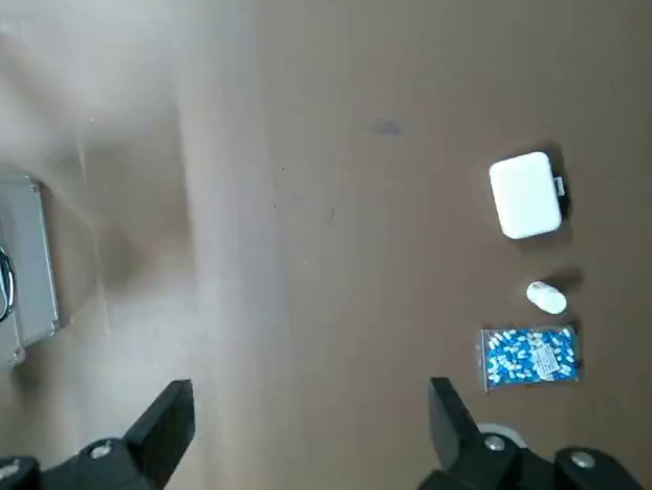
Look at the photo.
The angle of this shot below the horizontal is 80 degrees.
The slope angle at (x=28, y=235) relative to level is 87 degrees.
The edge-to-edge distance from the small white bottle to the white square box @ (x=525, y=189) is 72 mm.
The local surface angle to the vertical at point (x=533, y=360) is 88 degrees.
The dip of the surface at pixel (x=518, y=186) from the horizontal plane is 6 degrees.
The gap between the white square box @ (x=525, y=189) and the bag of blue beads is 134 mm.
